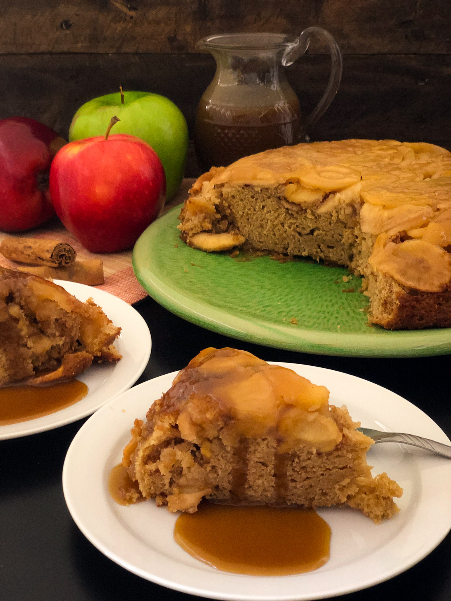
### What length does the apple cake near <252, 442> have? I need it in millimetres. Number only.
118

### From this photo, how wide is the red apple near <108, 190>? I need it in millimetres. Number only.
78

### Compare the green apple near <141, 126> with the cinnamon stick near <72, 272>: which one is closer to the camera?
cinnamon stick

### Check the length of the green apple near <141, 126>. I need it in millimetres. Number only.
83

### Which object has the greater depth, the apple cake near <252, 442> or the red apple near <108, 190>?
red apple

